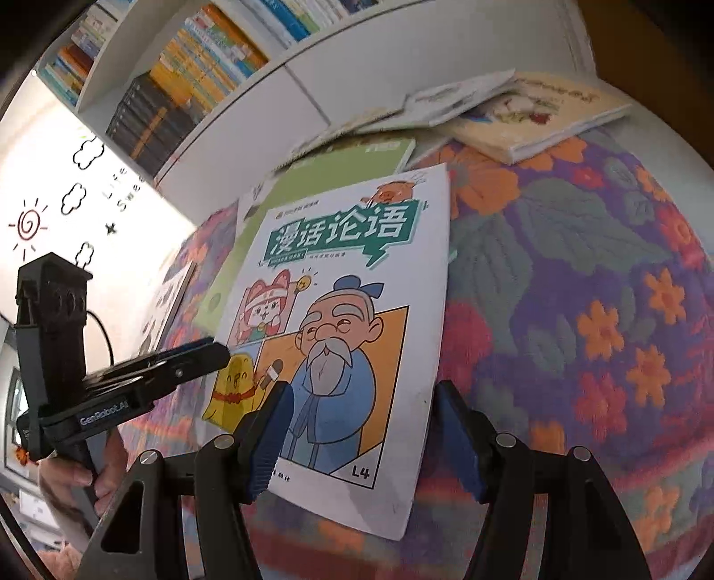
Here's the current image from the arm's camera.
Comparing the floral cloth at 580,277 with the white bookcase at 249,119, the nearer to the camera is the floral cloth.
The z-distance from the camera to the point at 266,280 is 8 in.
The segment joining the floral cloth at 580,277 and the white bookcase at 249,119 has a length of 23 in.
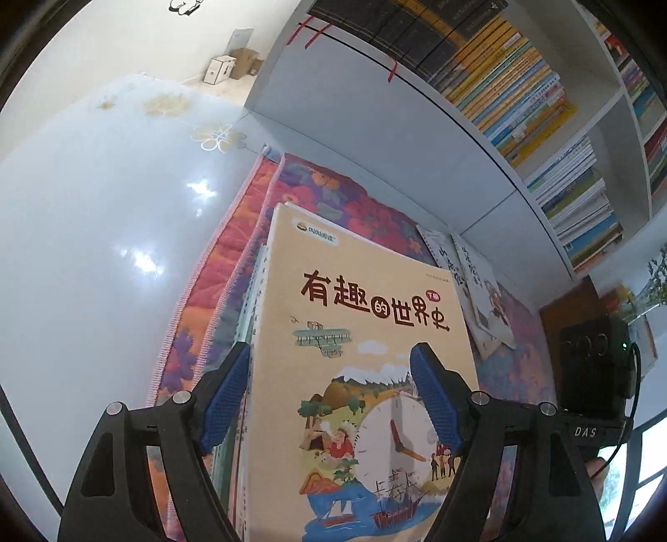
Comparing the point at 350,385 with the point at 448,119, the nearer to the camera is the point at 350,385.
The z-distance from the camera to the point at 138,296 is 6 in.
The segment joining the point at 159,400 and the tan picture book at 359,375 has a length of 5 in.
